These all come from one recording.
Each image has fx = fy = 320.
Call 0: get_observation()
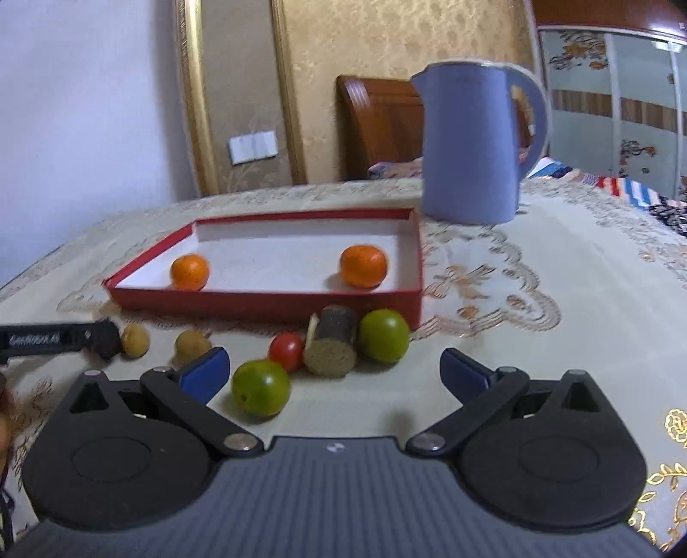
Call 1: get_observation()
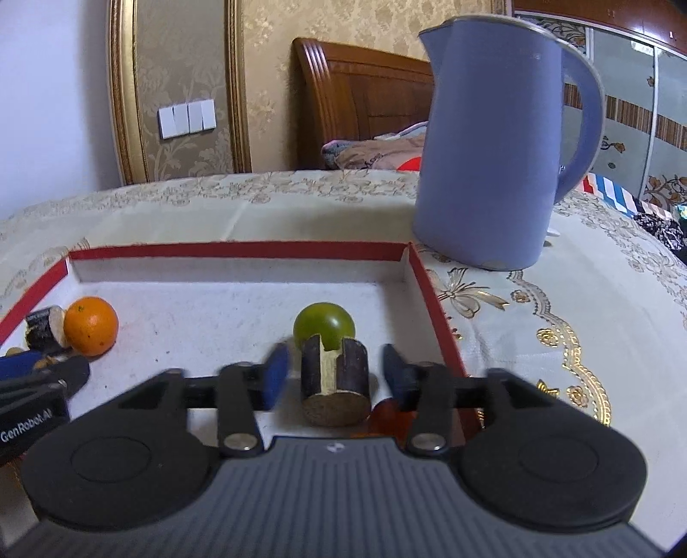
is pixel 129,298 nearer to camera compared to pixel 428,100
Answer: yes
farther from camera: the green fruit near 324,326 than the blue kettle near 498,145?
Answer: no
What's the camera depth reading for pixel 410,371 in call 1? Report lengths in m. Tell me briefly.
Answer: About 0.098 metres from the camera.
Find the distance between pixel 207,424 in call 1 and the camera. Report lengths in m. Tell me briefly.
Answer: The camera is 0.128 metres from pixel 207,424 in call 1.
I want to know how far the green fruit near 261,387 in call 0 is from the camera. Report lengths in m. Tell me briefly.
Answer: Roughly 0.161 metres.
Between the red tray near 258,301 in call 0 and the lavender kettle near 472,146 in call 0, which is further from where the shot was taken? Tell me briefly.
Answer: The lavender kettle, by depth.
